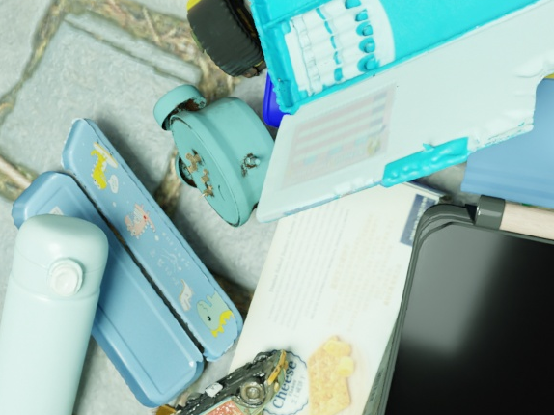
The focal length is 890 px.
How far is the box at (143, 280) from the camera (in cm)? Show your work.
Endpoints: (43, 172), (195, 381)
Real size ≈ 19.8 cm
Apparent size = √((195 - 43)² + (381 - 172)²) = 258 px
Distance from the camera = focal length · real size / apparent size = 890 · 19.8 / 258 = 68.3 cm
